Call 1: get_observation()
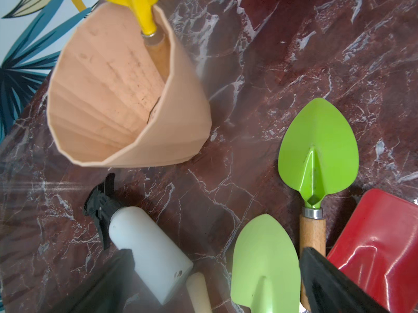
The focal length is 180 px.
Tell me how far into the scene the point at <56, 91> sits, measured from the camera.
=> About 17 cm.
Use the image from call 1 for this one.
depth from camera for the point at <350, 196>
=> Approximately 17 cm.
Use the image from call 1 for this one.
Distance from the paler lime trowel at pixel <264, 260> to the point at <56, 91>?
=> Looks like 27 cm.
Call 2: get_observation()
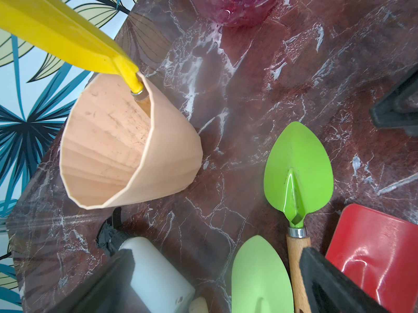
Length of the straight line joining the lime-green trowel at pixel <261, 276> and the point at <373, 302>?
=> My estimate is 16 cm.
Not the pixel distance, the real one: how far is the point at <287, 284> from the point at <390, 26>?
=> Looks like 29 cm.
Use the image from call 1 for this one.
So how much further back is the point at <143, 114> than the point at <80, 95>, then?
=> About 7 cm.
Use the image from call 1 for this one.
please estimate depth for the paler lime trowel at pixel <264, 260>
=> 19 cm, roughly.
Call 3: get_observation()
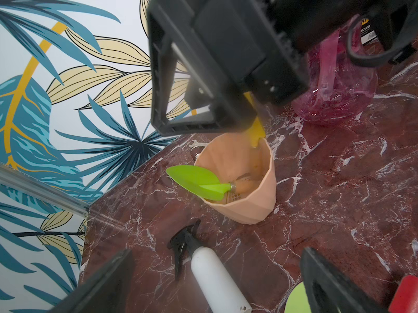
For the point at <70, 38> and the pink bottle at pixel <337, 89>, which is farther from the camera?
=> Farther: the point at <70, 38>
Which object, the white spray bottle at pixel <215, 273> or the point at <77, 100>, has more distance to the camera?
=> the point at <77, 100>
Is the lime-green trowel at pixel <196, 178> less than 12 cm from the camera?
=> no
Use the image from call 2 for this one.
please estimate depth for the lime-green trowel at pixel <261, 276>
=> 20 cm or so.
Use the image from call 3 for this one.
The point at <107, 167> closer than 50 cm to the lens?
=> no
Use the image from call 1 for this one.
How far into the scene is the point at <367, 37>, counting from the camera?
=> 19 cm or so.
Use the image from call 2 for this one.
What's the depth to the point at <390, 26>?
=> Approximately 19 cm.
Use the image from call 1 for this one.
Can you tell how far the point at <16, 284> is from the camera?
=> Close to 34 cm.
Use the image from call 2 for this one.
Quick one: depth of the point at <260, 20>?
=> 26 cm or so.
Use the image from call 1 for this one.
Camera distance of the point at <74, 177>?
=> About 33 cm.
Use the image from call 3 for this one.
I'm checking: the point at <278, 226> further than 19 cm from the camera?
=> yes
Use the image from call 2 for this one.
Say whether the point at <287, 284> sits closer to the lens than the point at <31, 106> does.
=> yes
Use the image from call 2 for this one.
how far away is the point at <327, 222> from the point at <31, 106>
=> 63 cm or so.
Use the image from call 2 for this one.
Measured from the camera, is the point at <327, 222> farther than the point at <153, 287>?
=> no
